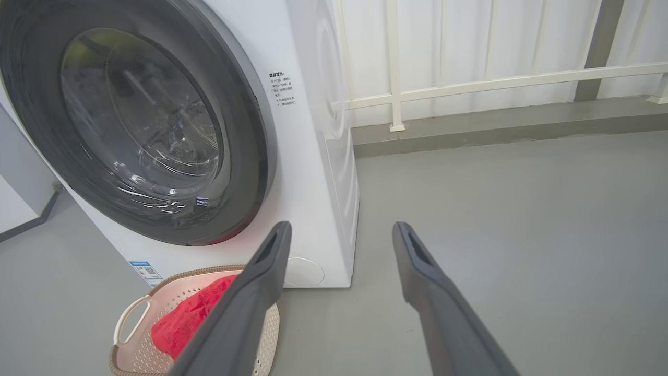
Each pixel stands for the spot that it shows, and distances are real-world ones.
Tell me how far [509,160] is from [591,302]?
0.579 meters

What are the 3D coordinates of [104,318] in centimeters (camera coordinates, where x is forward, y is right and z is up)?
(65.0, -61.0, -35.5)

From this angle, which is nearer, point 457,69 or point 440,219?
point 440,219

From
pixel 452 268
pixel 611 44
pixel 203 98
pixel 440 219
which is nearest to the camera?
pixel 203 98

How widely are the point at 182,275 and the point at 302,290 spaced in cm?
26.9

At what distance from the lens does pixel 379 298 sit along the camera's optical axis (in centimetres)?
54.8

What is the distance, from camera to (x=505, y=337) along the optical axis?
0.434 metres

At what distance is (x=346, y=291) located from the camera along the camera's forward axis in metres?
0.581

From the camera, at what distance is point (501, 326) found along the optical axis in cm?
44.9

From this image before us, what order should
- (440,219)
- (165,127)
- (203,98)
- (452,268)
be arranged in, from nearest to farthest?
(203,98) < (165,127) < (452,268) < (440,219)

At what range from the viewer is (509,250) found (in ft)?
1.921

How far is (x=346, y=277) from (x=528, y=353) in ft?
1.112

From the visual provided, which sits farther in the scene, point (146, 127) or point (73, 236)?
point (73, 236)

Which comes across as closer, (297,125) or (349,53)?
(297,125)

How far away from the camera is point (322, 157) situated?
1.369ft

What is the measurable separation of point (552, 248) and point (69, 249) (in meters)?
1.613

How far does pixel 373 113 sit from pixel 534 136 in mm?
654

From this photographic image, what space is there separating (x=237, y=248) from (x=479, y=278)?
0.522 m

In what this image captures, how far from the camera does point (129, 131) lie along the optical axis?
1.539 ft

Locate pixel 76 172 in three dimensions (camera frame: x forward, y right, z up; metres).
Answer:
(0.464, -0.486, 0.025)

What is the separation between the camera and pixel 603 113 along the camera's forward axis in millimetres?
944

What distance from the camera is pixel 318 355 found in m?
0.471

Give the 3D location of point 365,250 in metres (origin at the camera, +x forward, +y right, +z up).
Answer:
(0.679, 0.086, -0.172)
